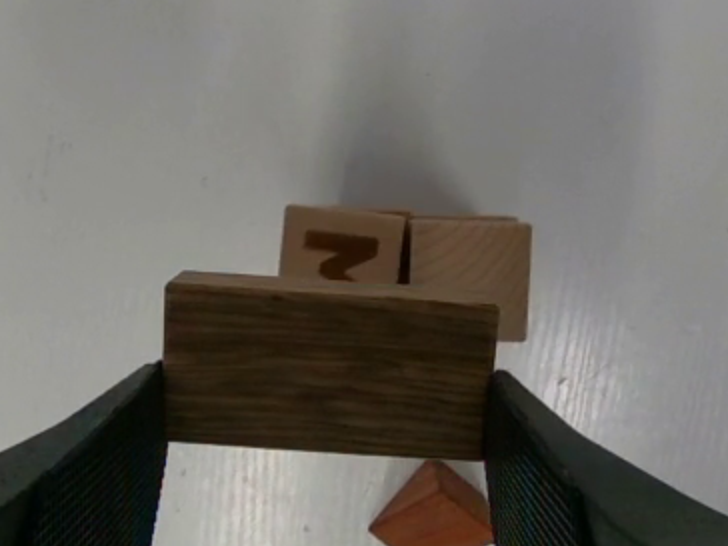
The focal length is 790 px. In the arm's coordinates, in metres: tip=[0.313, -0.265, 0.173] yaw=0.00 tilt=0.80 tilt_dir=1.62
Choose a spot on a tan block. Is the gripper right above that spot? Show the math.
Tan block: pixel (331, 243)
Where the gripper would land: (325, 382)
Offset right in the picture ≈ -0.004 m
Offset up in the picture ≈ 0.025 m
Picture right, in the arm's axes = (cos(yaw), sin(yaw)) = (cos(0.00), sin(0.00)) = (1.000, 0.000)
Picture up, in the arm's axes = (-sin(yaw), cos(yaw)) = (0.000, 1.000)
Move = offset right × picture right + offset up × picture up = -0.004 × (1.000, 0.000) + 0.025 × (0.000, 1.000) = (-0.004, 0.025) m
Goal = tip + move = (0.313, -0.265) + (-0.004, 0.025) = (0.309, -0.240) m
Distance to move = √((-0.004)² + 0.025²) = 0.025 m
Lined up (within 0.02 m)? 0.025 ≥ 0.02, so no
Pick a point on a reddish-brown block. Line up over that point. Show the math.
Reddish-brown block: pixel (433, 523)
Where the gripper would land: (325, 382)
Offset right in the picture ≈ 0.028 m
Offset up in the picture ≈ -0.081 m
Picture right, in the arm's axes = (cos(yaw), sin(yaw)) = (cos(0.00), sin(0.00)) = (1.000, 0.000)
Picture up, in the arm's axes = (-sin(yaw), cos(yaw)) = (0.000, 1.000)
Move = offset right × picture right + offset up × picture up = 0.028 × (1.000, 0.000) + (-0.081) × (0.000, 1.000) = (0.028, -0.081) m
Goal = tip + move = (0.313, -0.265) + (0.028, -0.081) = (0.341, -0.346) m
Distance to move = √(0.028² + (-0.081)²) = 0.086 m
Lined up before moving (within 0.02 m)? 0.086 ≥ 0.02, so no
